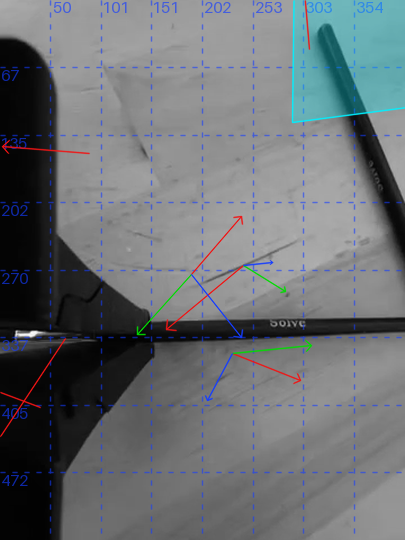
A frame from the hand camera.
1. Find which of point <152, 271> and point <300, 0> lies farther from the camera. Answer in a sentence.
Point <300, 0> is more distant.
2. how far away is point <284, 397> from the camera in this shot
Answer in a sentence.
Its depth is about 10.8 cm.
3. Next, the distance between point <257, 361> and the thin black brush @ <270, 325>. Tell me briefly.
Around 1.2 cm, point to point.
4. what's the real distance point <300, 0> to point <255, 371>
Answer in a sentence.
That's roughly 12.9 cm.
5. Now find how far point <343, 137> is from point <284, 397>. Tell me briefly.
Close to 8.8 cm.
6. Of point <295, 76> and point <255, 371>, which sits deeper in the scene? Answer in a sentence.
Point <295, 76> is deeper.
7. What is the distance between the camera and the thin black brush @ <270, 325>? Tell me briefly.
Roughly 10.7 cm from the viewpoint.
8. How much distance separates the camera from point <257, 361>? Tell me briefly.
Somewhere near 10.9 cm.
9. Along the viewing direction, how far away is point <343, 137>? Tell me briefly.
About 12.7 cm.
